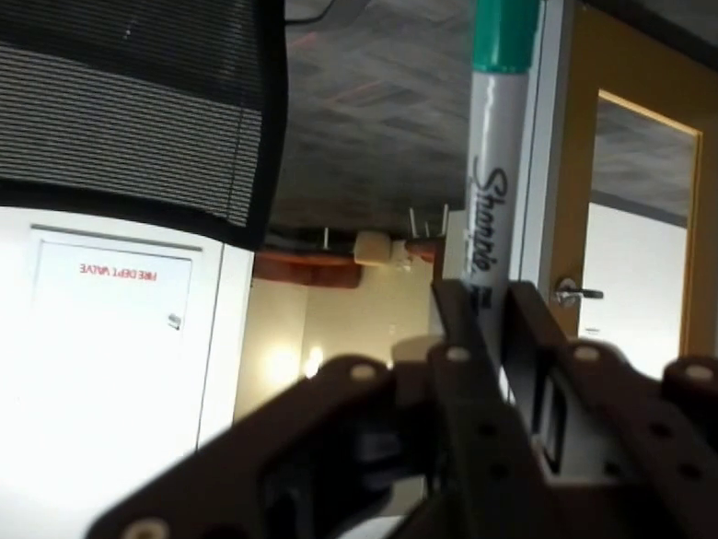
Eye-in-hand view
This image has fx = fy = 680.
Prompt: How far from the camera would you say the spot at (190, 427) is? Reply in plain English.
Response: Relative to the camera, the spot at (190, 427) sits at a depth of 317.8cm.

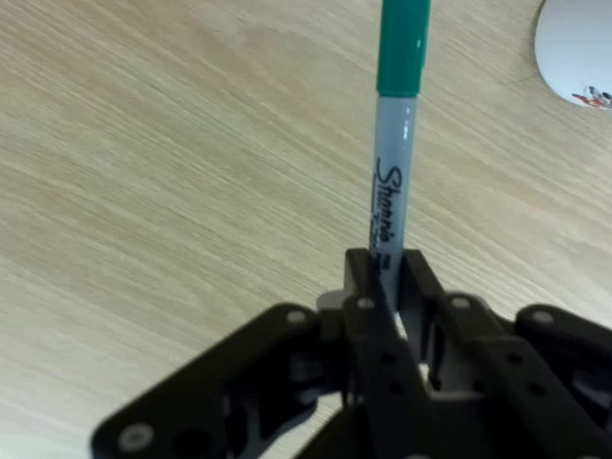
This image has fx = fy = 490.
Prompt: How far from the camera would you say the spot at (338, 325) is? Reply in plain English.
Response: Relative to the camera, the spot at (338, 325) sits at a depth of 12.7cm.

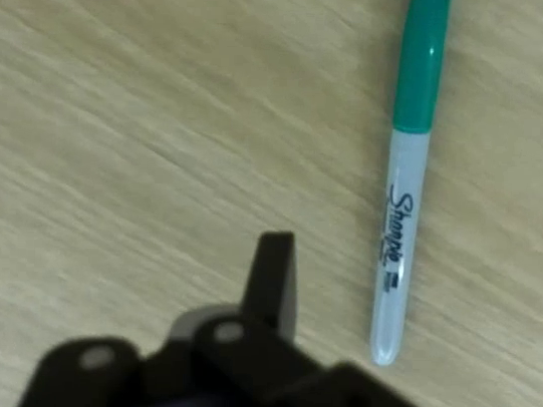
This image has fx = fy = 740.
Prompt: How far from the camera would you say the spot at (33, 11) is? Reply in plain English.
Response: Relative to the camera, the spot at (33, 11) sits at a depth of 23.3cm.

